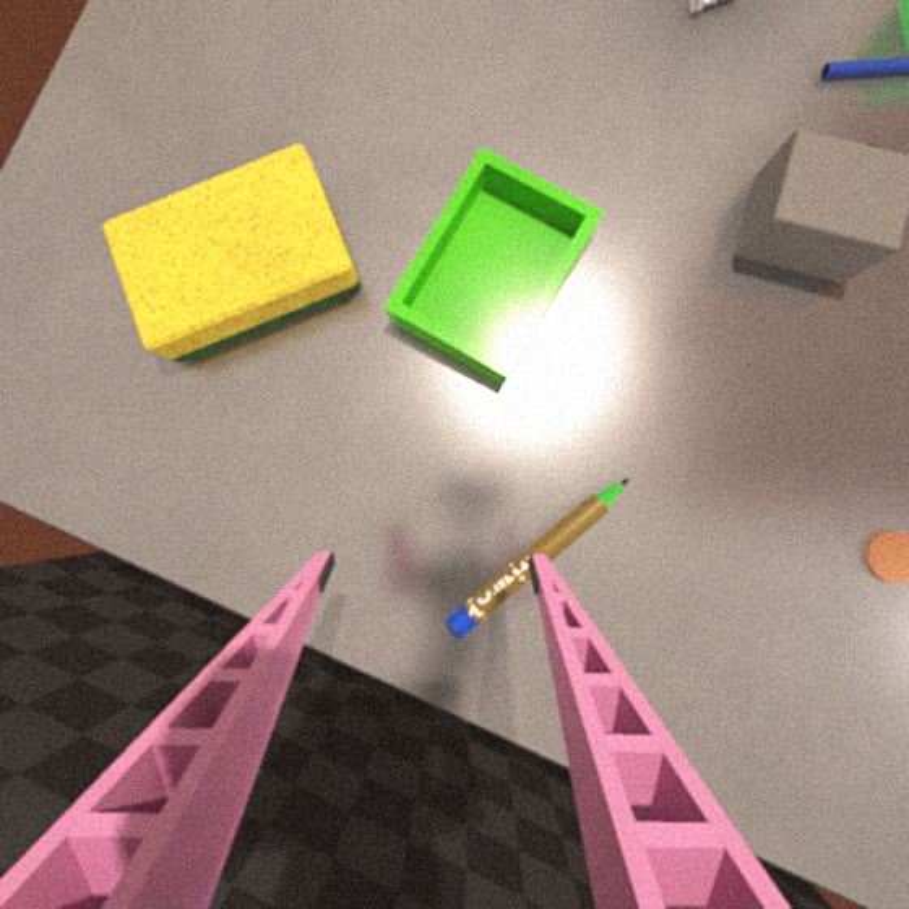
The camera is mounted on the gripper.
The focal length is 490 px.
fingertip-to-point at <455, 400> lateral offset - Right by 7 mm
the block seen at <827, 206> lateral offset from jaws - Right by 167 mm
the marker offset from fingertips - Right by 37 mm, then down by 36 mm, then forward by 48 mm
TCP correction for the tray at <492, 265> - Right by 25 mm, then up by 94 mm
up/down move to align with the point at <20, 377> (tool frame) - Up by 40 mm
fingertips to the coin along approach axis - 54 mm
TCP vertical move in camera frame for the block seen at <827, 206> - Up
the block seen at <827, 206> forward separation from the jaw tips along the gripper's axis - 94 mm
